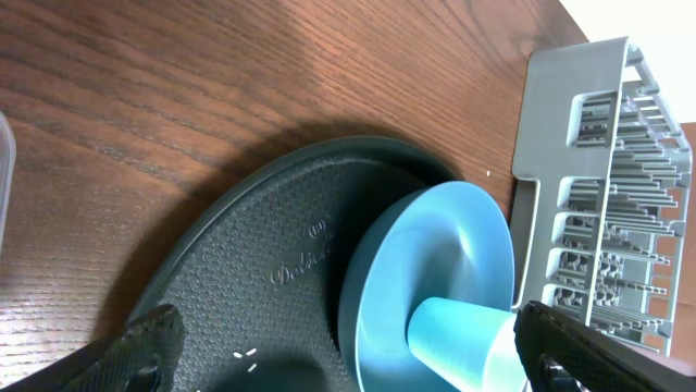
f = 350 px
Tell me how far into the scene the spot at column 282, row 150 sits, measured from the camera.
It's 23.8 centimetres away.

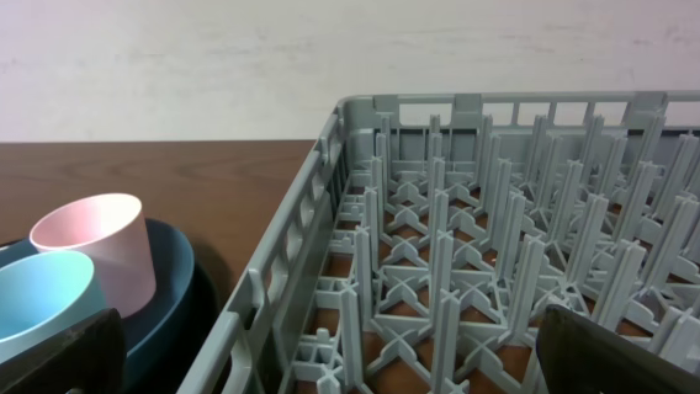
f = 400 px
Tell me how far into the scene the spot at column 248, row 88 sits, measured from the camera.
It's 59.1 centimetres away.

